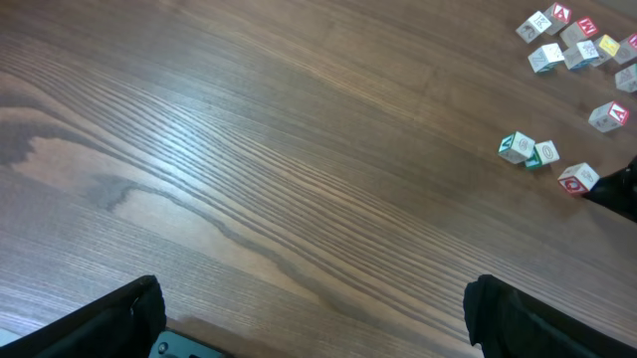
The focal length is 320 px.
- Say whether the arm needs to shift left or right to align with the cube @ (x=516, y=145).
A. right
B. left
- A.
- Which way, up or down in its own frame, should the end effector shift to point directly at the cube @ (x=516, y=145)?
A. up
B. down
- B.
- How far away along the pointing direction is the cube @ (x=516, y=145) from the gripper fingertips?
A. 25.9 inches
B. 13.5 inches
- B.
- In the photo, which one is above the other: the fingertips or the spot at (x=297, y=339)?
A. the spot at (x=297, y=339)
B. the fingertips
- B.
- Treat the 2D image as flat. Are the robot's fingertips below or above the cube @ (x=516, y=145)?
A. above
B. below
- B.
